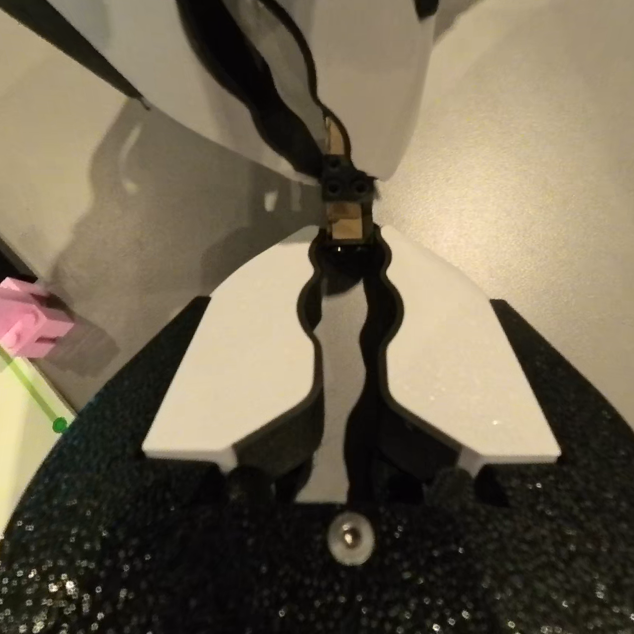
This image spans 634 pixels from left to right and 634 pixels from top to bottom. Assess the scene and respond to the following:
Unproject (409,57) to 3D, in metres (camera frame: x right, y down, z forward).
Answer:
(0.018, -0.049, 0.068)

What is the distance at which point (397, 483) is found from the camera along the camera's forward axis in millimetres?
132

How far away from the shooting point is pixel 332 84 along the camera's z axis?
77 millimetres

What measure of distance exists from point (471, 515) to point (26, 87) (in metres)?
0.235

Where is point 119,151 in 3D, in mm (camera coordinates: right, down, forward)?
(-82, -71, 167)

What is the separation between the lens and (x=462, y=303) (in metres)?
0.092

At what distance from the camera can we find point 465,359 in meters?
0.080

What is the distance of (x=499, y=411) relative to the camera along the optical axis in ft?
0.231

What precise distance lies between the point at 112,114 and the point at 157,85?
104 millimetres

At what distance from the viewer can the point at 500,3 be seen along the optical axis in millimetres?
148

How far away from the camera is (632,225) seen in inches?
5.08

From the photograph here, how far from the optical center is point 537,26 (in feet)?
0.472

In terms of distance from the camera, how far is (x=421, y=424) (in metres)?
0.070

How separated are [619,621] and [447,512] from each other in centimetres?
2.0

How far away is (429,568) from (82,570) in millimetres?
43

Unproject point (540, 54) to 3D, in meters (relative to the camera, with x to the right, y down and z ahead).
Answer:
(0.091, -0.107, 0.142)
